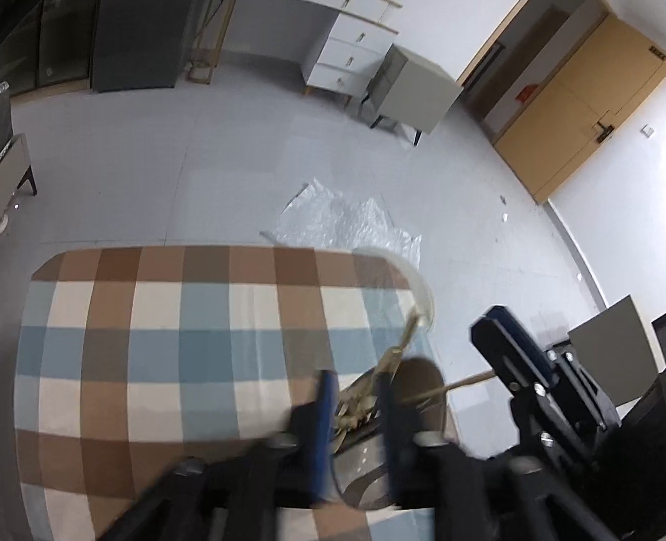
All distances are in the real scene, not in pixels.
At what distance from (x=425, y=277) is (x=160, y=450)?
97.1 centimetres

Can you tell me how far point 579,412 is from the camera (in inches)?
4.88

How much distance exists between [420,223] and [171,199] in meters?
0.94

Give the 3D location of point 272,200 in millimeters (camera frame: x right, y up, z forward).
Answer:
(-199, 234, 991)

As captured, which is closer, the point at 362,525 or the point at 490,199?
the point at 362,525

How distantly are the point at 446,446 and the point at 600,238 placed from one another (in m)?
2.69

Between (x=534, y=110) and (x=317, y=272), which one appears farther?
(x=534, y=110)

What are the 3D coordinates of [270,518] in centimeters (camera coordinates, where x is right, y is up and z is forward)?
(-1.5, -5.2, 4.9)

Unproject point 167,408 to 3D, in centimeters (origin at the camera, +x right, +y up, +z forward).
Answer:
(-17.6, -13.7, 26.4)

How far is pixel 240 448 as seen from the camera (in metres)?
0.27

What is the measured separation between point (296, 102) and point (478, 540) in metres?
1.74

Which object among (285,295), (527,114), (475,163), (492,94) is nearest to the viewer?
(285,295)

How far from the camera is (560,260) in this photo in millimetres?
1753

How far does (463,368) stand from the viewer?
0.89 m

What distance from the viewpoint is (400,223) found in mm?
1170

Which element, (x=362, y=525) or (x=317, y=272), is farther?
(x=317, y=272)

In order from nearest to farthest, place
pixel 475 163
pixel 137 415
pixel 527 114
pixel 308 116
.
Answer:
1. pixel 137 415
2. pixel 308 116
3. pixel 475 163
4. pixel 527 114

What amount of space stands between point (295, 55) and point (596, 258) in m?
2.67

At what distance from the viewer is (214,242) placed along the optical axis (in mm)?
818

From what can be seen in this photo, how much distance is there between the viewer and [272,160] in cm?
111.3

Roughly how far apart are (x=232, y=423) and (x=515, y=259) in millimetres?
1580

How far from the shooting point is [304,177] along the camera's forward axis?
1121 millimetres

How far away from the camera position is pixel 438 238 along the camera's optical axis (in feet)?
4.00
